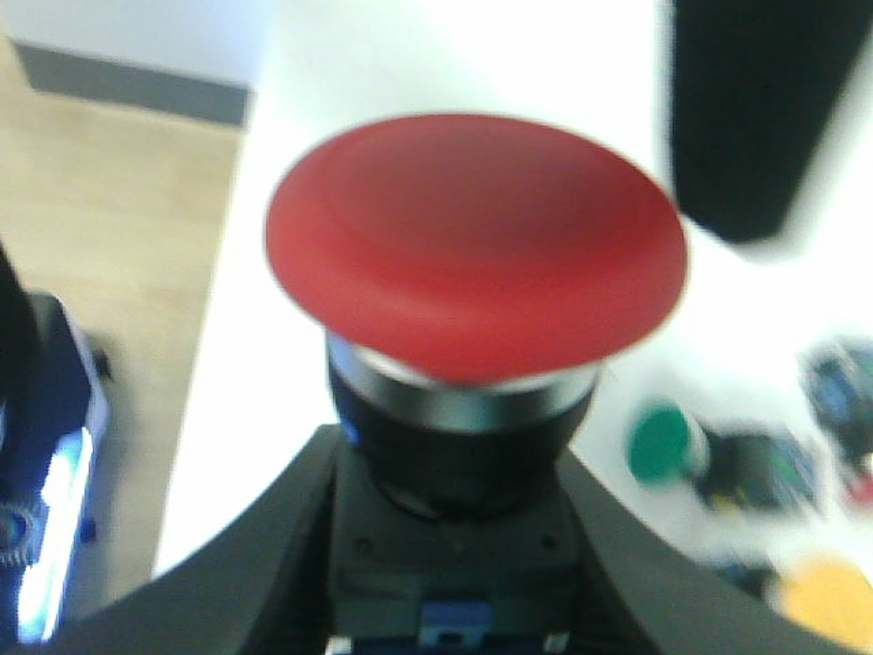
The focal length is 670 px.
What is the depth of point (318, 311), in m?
0.072
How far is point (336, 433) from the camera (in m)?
0.106
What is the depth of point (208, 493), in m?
0.269
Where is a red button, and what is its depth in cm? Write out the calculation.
Pixel: (480, 249)
Edge pixels: (268, 249), (685, 249)
Size in the image = 685 - 268 = 417 px
True size: about 4.9 cm
Distance = focal length * true size / size in the image = 670 * 4.9 / 417 = 7.9 cm
